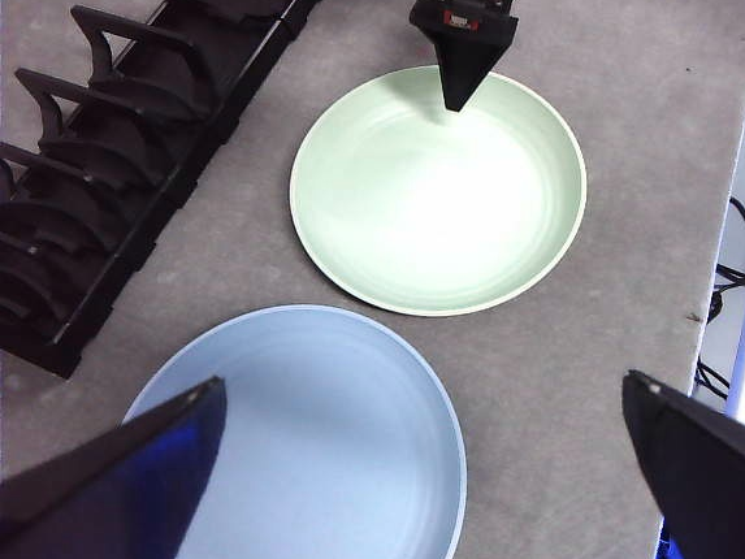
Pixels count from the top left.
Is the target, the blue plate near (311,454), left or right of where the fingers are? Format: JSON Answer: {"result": "left"}
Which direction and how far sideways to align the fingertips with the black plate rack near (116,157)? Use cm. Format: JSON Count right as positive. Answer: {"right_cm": -21.9}
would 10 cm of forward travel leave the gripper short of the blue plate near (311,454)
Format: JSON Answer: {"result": true}
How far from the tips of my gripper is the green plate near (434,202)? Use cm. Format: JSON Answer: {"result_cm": 29.5}
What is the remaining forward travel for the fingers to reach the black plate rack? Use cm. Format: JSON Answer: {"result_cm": 30.7}
